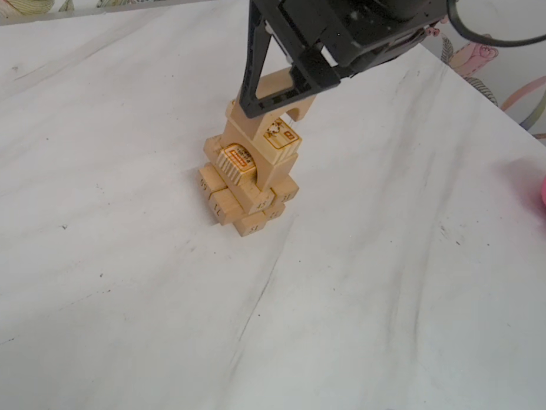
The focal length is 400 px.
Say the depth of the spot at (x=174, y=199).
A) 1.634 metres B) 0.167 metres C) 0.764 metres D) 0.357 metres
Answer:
D
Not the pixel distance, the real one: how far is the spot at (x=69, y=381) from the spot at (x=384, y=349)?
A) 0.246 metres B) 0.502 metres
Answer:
A
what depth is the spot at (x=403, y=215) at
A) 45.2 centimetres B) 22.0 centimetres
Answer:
A
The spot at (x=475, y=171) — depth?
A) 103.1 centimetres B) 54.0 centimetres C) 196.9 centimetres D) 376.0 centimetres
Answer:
B
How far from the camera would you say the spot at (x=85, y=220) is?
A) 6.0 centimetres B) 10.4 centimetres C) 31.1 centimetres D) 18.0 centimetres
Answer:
C
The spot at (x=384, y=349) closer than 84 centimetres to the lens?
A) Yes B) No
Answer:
A
